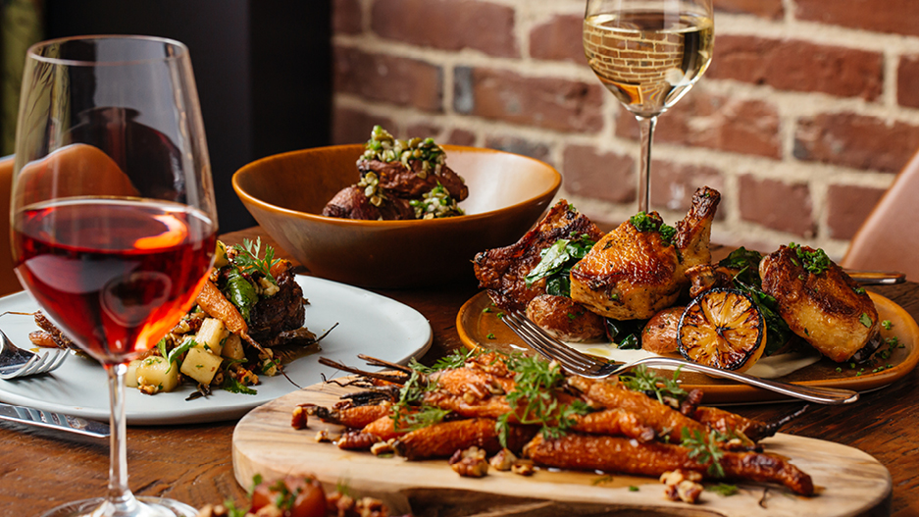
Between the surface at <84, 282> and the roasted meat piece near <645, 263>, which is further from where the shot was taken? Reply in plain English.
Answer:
Probably the roasted meat piece near <645, 263>.
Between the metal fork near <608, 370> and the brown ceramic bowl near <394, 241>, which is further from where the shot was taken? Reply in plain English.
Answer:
Probably the brown ceramic bowl.
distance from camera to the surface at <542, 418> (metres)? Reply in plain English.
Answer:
Approximately 0.654 meters.
